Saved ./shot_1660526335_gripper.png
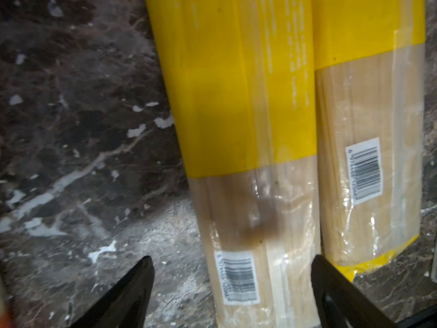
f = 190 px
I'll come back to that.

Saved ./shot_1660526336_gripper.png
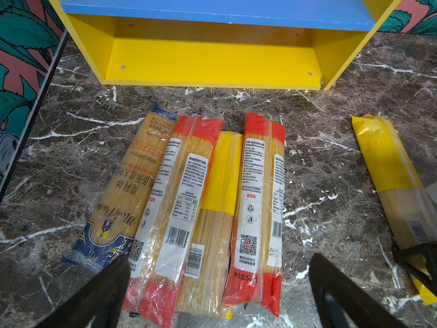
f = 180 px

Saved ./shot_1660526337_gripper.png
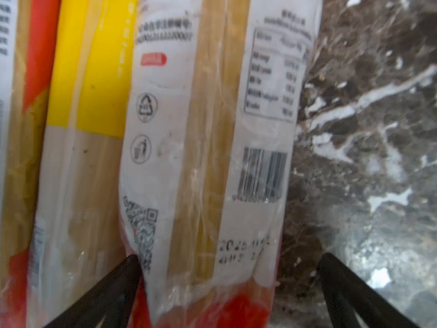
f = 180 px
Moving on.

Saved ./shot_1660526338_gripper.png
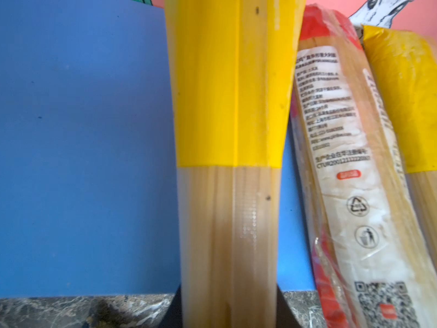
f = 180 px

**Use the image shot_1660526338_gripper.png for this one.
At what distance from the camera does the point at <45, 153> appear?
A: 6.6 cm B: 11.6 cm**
B

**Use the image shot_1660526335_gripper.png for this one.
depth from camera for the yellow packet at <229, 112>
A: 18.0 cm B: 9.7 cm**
B

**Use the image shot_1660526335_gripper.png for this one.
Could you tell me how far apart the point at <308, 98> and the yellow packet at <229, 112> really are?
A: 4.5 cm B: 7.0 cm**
A

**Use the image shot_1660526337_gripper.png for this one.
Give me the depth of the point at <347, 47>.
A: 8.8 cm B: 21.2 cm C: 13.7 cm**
A

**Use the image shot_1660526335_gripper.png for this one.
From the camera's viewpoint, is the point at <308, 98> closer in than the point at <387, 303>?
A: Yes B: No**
A

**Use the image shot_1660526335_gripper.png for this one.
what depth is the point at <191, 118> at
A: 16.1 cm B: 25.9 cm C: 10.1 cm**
C

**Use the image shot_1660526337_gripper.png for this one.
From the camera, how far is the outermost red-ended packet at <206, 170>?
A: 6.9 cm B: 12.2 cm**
A

